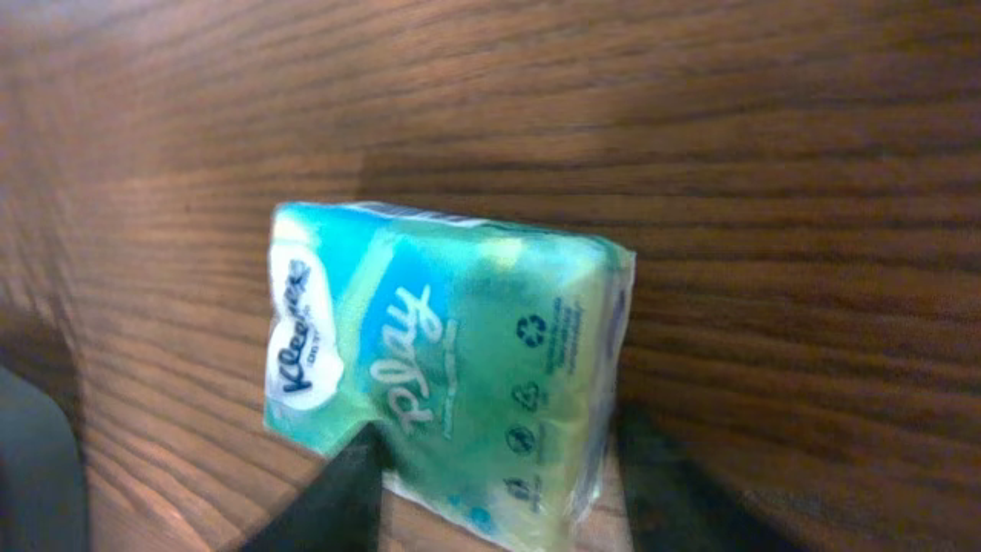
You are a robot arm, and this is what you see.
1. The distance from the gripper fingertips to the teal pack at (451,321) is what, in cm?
roughly 3 cm
